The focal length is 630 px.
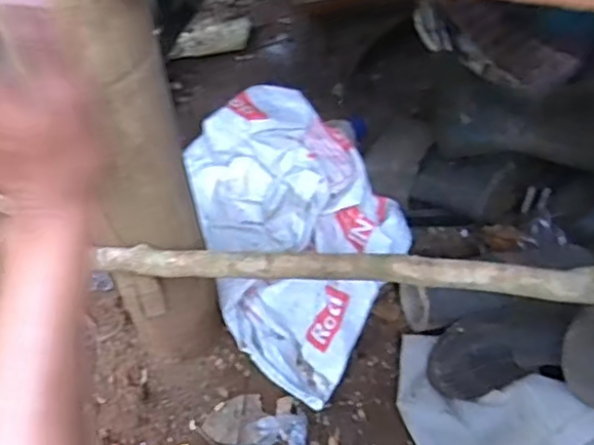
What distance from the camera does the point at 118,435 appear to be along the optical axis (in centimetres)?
83.2

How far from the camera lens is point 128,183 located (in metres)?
0.585

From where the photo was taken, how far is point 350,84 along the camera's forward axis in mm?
1206

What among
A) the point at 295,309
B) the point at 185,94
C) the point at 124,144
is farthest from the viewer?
the point at 185,94

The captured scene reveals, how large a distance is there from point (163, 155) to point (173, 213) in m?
0.080

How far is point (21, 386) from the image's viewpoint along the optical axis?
0.290 meters

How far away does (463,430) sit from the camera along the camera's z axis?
80.2cm

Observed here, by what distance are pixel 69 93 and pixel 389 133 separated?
2.851 feet

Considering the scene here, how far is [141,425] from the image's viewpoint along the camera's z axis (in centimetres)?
83.6

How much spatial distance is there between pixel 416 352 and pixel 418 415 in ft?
0.286

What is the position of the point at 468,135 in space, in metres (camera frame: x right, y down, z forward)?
(0.255, -0.129, 0.943)

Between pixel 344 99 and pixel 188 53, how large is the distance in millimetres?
364

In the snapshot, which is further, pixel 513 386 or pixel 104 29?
pixel 513 386

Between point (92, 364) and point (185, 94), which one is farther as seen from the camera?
point (185, 94)

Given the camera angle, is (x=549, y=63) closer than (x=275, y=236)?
No

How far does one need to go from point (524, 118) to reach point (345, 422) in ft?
1.700

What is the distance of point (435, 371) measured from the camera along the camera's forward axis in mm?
823

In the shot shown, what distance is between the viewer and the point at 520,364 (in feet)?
2.625

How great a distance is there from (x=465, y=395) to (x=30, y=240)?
0.650 m

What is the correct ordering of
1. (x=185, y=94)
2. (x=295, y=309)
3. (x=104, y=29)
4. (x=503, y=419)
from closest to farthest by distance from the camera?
(x=104, y=29) → (x=503, y=419) → (x=295, y=309) → (x=185, y=94)

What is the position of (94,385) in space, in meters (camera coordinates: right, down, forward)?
(-0.277, 0.223, 0.857)

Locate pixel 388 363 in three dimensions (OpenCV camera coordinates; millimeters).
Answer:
(128, 198, 889)

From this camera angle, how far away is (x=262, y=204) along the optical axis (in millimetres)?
871
